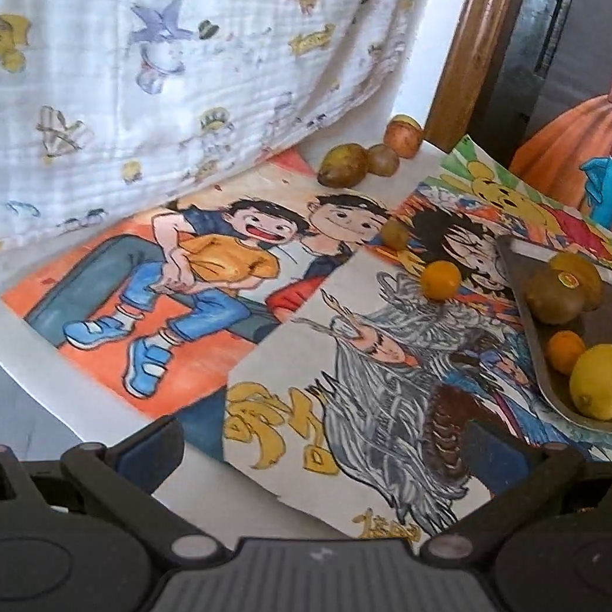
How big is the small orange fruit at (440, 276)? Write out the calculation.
Real span ≈ 3.2 cm
Edges: (440, 260), (440, 301)
Apparent span = 301 - 260 = 41 px
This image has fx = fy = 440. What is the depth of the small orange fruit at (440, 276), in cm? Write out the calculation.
Distance from the camera = focal length * real span / apparent span = 440 * 3.2 / 41 = 34.3 cm
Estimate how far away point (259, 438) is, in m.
0.196
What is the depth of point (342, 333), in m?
0.286
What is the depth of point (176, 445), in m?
0.125
